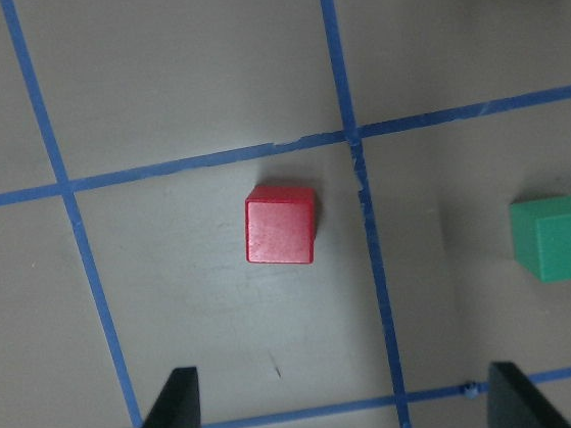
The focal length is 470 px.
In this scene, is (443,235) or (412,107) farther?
(443,235)

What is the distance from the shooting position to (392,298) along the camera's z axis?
0.400 meters

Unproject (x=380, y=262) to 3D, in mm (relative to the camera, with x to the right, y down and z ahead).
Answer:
(79, 40, 393)

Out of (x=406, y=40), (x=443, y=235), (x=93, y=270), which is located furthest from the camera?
(x=93, y=270)

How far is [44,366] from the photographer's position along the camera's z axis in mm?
435

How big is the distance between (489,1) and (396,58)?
7.7 centimetres

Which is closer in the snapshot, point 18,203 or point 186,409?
point 186,409

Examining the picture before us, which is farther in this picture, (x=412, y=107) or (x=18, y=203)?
(x=18, y=203)

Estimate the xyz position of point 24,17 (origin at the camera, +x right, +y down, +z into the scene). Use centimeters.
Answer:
(-19.7, -14.8, 36.1)

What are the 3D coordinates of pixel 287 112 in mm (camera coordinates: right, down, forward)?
(2, -79, 367)

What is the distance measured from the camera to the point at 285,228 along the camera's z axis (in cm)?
33.7

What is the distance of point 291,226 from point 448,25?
0.189 metres

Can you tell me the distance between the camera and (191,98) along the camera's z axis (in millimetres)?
369

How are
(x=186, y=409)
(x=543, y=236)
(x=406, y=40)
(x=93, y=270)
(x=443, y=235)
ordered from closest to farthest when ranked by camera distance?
(x=186, y=409)
(x=543, y=236)
(x=406, y=40)
(x=443, y=235)
(x=93, y=270)

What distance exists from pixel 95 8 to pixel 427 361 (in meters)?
0.391

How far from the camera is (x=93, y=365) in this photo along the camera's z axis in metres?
0.432

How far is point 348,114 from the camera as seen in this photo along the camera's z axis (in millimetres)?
364

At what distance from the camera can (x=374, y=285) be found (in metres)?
0.398

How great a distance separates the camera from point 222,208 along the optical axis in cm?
39.0

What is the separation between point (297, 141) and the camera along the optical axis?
0.372m

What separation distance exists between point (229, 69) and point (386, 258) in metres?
0.197

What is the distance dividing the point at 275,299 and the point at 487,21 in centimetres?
27.5

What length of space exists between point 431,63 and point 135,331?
0.331m
